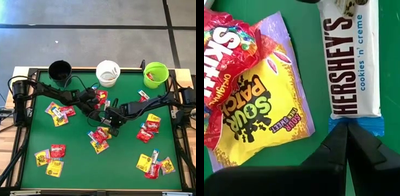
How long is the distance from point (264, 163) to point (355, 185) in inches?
2.64

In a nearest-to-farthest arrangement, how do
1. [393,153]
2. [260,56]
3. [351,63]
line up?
[393,153] → [351,63] → [260,56]

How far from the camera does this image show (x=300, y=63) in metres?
0.12

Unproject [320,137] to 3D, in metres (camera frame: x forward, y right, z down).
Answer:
(0.113, 0.012, 0.025)

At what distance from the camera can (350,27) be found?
8.6 centimetres

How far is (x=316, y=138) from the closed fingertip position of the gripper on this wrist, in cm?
2.1

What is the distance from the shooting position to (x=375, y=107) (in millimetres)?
93

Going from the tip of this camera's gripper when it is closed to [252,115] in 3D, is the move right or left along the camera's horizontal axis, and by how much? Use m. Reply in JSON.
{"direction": "left", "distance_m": 0.057}

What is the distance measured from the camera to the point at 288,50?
0.366 ft

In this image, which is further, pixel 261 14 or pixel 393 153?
pixel 261 14

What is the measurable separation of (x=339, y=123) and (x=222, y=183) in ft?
0.23

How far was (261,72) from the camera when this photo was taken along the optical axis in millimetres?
110

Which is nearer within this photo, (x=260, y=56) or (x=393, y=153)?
(x=393, y=153)

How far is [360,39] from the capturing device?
86 mm

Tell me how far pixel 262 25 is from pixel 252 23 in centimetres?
1.2

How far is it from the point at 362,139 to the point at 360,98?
0.089 ft

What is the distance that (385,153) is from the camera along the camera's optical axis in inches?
2.40

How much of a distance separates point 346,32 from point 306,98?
4.7cm

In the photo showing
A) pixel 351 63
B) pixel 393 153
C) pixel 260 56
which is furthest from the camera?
pixel 260 56

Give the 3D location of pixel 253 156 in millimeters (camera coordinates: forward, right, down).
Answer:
(127, -32, 40)

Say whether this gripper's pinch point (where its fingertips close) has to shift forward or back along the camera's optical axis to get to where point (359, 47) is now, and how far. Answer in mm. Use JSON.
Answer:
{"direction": "back", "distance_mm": 19}

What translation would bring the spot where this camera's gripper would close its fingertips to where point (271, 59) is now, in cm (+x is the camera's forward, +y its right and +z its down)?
(0.4, -4.6, -4.2)

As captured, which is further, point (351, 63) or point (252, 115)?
point (252, 115)

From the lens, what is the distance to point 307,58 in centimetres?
11.4

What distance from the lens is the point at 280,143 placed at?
0.361 feet

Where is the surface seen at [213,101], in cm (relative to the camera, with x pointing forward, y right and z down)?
(10.4, -4.7, 0.2)

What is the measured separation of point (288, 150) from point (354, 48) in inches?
3.01
